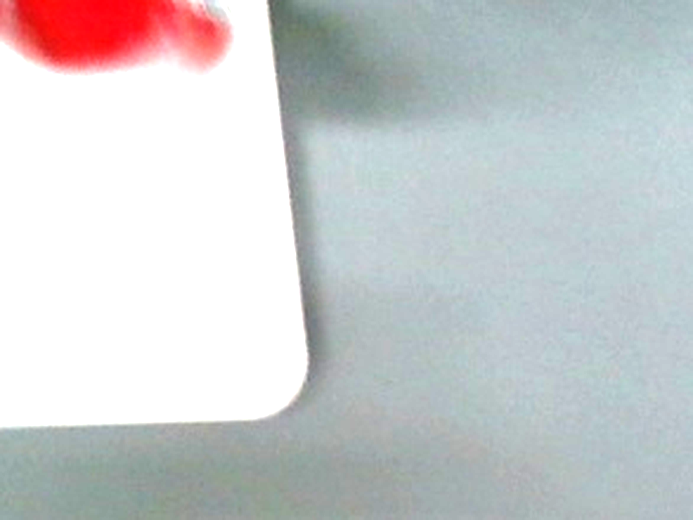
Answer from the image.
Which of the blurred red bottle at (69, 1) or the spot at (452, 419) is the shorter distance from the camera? blurred red bottle at (69, 1)
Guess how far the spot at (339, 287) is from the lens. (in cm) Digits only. 46.4
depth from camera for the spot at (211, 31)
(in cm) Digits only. 43.1
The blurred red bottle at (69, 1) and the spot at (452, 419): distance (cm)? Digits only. 25.6
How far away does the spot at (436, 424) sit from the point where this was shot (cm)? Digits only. 46.6
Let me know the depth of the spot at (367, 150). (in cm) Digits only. 45.0
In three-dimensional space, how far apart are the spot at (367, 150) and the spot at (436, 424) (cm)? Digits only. 14.2
